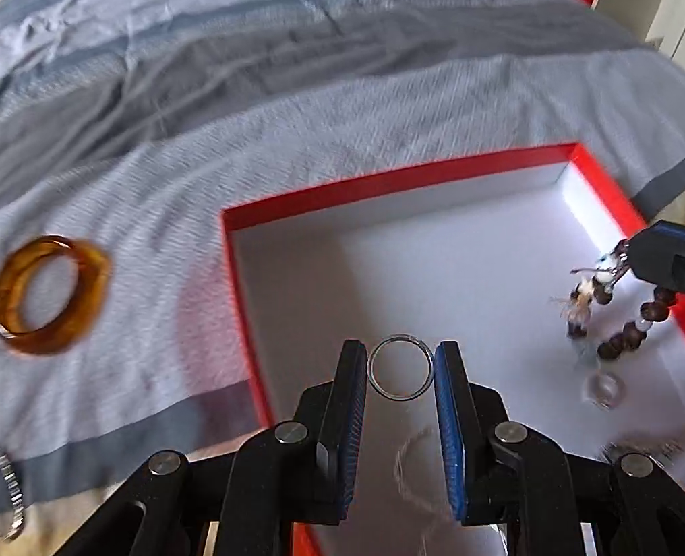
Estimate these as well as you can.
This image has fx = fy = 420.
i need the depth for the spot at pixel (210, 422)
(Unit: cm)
Roughly 16.3cm from the viewpoint.
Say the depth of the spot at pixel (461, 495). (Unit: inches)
Roughly 2.7in.
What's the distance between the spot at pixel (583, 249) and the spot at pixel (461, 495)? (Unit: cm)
Best guess: 19.6cm.
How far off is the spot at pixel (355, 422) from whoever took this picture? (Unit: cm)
8.9cm, roughly.
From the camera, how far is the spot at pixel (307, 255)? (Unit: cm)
It's about 20.5cm away.
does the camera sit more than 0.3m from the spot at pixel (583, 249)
no
